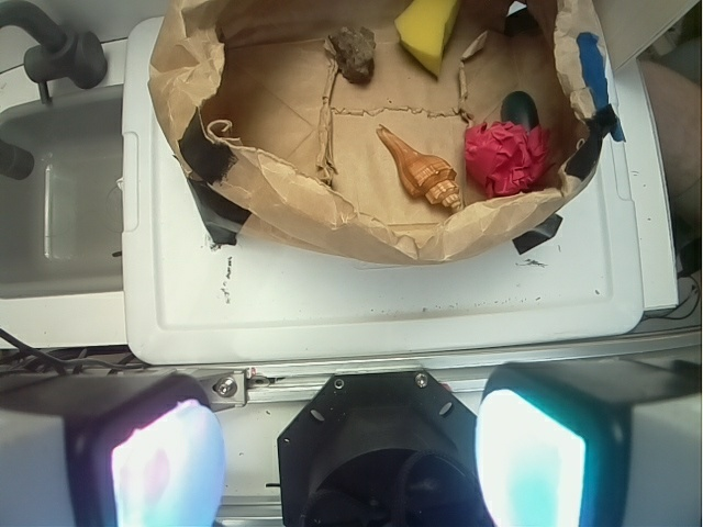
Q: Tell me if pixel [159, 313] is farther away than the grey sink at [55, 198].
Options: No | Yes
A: No
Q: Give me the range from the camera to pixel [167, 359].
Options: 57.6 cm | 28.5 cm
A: 28.5 cm
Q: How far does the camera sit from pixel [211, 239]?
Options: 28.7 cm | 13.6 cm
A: 28.7 cm
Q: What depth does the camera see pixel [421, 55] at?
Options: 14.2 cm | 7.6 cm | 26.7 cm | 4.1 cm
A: 26.7 cm
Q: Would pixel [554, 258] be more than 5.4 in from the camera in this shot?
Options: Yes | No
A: Yes
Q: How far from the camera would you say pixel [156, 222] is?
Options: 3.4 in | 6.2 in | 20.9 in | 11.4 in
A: 11.4 in
